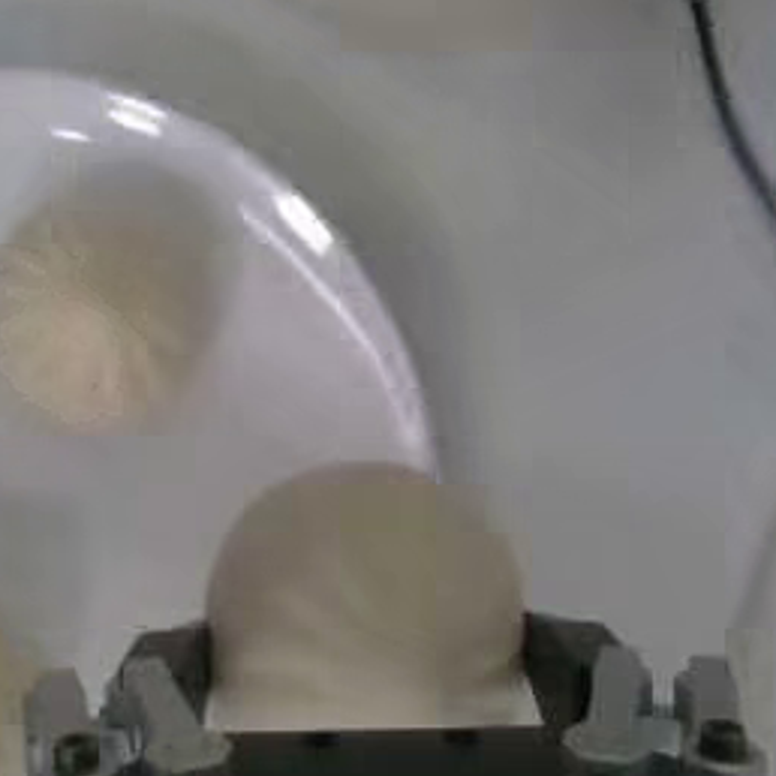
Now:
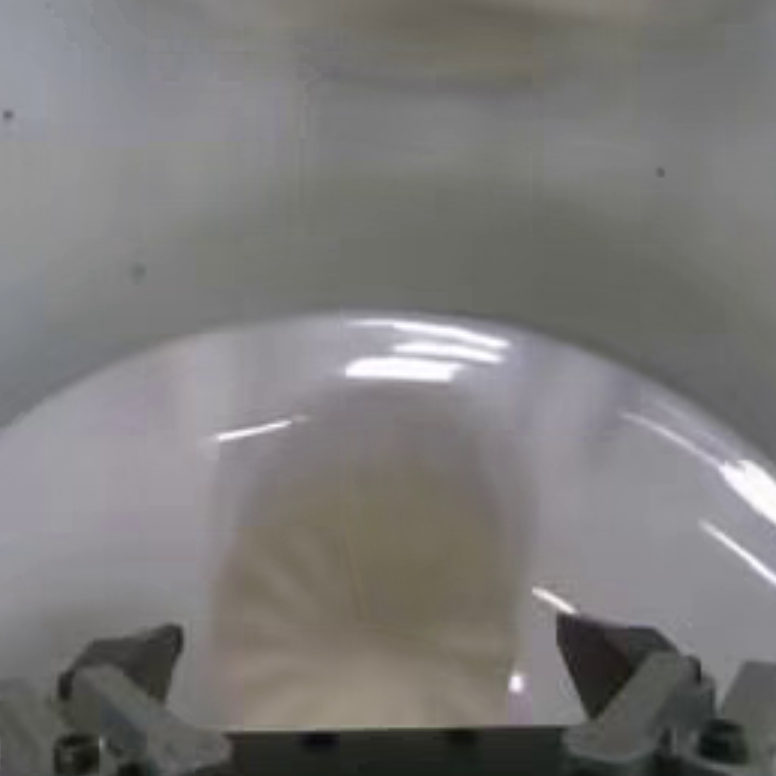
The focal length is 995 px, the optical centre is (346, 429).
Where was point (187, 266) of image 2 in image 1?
[58, 38]
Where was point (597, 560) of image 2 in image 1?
[261, 349]
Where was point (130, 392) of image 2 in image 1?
out of view
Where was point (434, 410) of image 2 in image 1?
[191, 205]
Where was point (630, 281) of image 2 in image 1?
[356, 182]
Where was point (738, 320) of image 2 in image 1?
[415, 237]
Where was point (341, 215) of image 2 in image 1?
[180, 52]
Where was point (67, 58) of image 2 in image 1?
out of view
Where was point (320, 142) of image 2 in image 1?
out of view
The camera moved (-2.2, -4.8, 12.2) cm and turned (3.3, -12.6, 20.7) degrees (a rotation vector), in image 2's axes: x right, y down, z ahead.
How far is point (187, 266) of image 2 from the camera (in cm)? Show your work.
In image 1: (58, 38)
Lens distortion: small
Corrected for the turn = (58, 38) rotated by (-3.3, 12.6, -20.7) degrees = (183, 199)
Shift in y = 199 − 266 = -67 px
Pixels from centre = 199 − 429 = -230 px
Depth = (focal length × move down − pixels from centre × move ahead) ÷ shift = (995 × (-4.8) − (-230) × 12.2) ÷ (-67) = (-4776 − (-2806)) ÷ (-67) = -1970 ÷ (-67) = 29.4 cm
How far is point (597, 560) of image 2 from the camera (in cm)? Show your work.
In image 1: (261, 349)
Lens distortion: small
Corrected for the turn = (261, 349) rotated by (-3.3, 12.6, -20.7) degrees = (463, 401)
Shift in y = 401 − 560 = -159 px
Pixels from centre = 401 − 429 = -28 px
Depth = (focal length × move down − pixels from centre × move ahead) ÷ shift = (995 × (-4.8) − (-28) × 12.2) ÷ (-159) = (-4776 − (-341.6)) ÷ (-159) = -4434.4 ÷ (-159) = 27.9 cm
